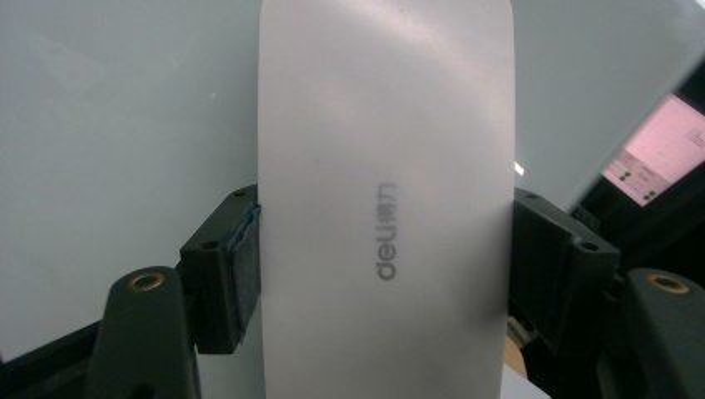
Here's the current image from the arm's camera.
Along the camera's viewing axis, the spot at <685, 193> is 133.8 cm out.
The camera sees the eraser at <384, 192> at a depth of 8.8 cm.
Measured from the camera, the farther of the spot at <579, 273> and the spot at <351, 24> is the spot at <351, 24>.
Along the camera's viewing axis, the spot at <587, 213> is 147.0 cm out.
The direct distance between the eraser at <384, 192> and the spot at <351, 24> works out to 4.2 cm.
